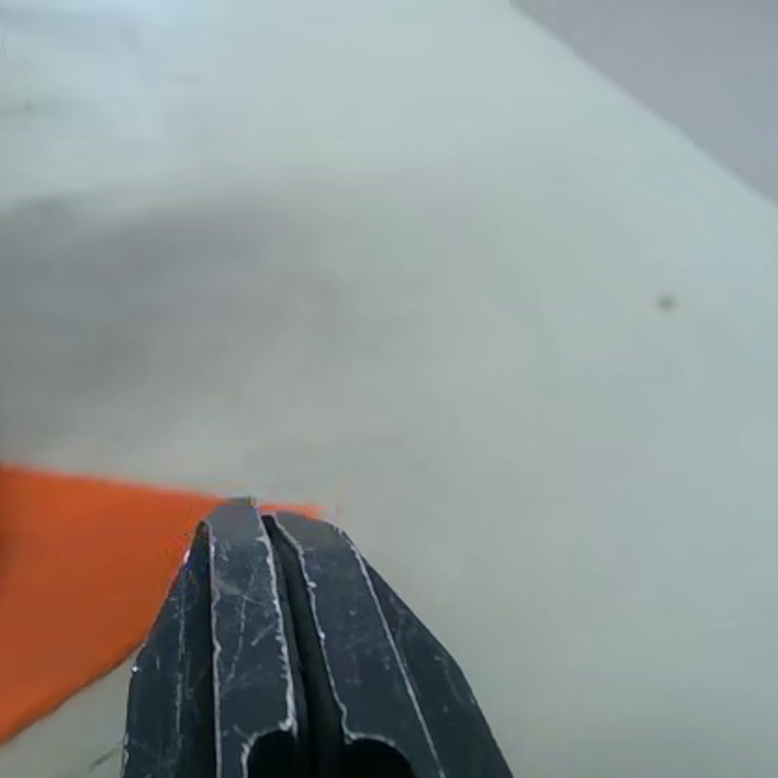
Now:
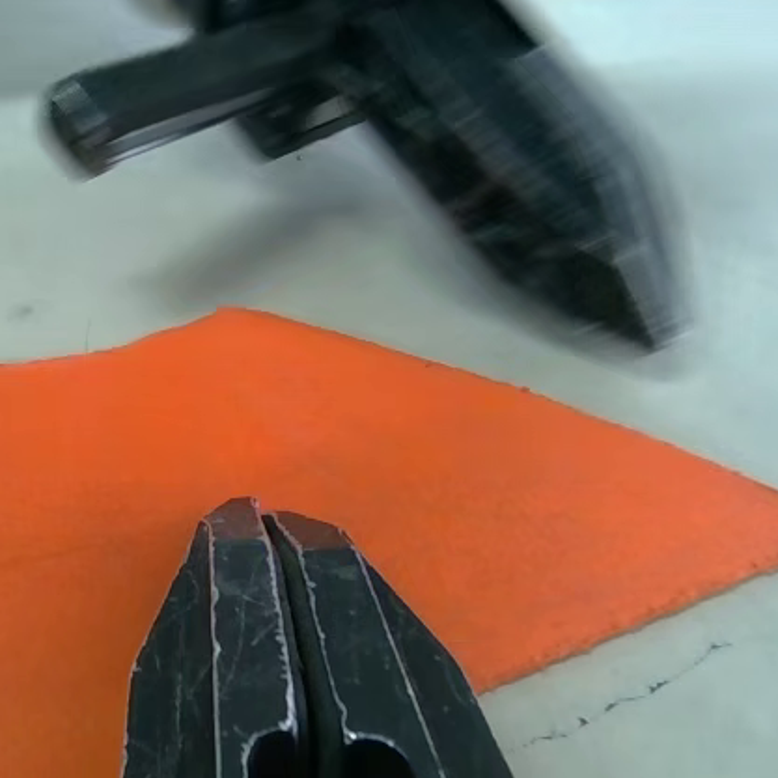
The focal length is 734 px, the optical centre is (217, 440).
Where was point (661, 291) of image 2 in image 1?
moved
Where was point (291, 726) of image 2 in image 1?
on the gripper
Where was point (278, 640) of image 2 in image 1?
on the gripper
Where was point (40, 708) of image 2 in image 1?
out of view
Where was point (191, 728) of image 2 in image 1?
on the gripper
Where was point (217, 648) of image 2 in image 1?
on the gripper
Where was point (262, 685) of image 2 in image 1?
on the gripper
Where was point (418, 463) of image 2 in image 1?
out of view
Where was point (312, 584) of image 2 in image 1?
on the gripper
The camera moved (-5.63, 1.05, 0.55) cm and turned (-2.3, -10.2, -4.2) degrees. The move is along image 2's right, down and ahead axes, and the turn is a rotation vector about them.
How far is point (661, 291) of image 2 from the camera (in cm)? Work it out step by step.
Match in image 1: it moved, so can't triangulate
Depth ≈ 11.5 cm
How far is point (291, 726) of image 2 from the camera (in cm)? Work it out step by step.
Match in image 1: it moves with the camera, so can't triangulate
Depth ≈ 5.9 cm
